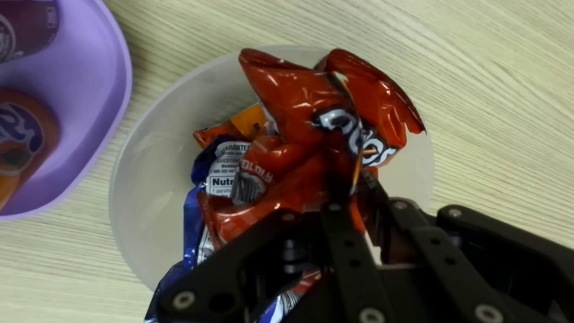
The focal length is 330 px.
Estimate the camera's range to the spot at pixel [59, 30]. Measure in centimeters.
20.9 centimetres
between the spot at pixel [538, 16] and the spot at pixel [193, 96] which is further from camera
The spot at pixel [538, 16]
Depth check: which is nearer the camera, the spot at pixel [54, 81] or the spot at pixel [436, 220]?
The spot at pixel [436, 220]
